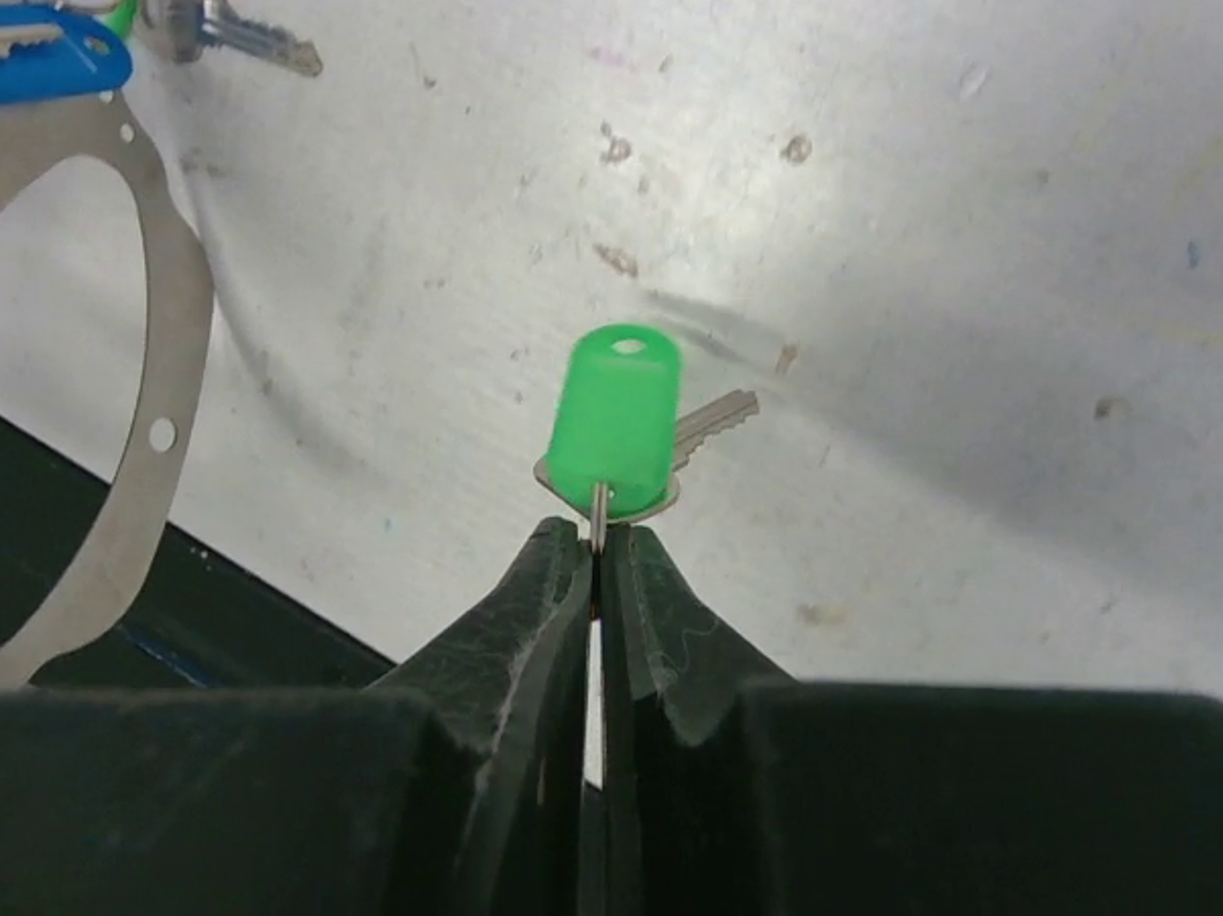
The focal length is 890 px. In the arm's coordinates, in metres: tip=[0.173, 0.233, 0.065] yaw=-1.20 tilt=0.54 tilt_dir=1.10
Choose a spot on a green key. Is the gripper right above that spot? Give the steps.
Green key: pixel (609, 448)
Where the gripper would land: (698, 392)
Gap right in the image ≈ 0.001 m
Gap up in the image ≈ 0.013 m (measured parallel to the ground, though from here the point appears below the landing spot)
Image right, in the arm's axes = (cos(yaw), sin(yaw)) = (cos(-1.20), sin(-1.20)) = (0.362, -0.932)
Image up, in the arm's axes = (-sin(yaw), cos(yaw)) = (0.932, 0.362)
Move = gap right · image right + gap up · image up = 0.001 · (0.362, -0.932) + 0.013 · (0.932, 0.362) = (0.012, 0.004) m
Goal = tip + move = (0.173, 0.233) + (0.012, 0.004) = (0.185, 0.237) m
Distance to move = √(0.012² + 0.004²) = 0.013 m
Lined up (within 0.02 m)? 0.013 < 0.02, so yes
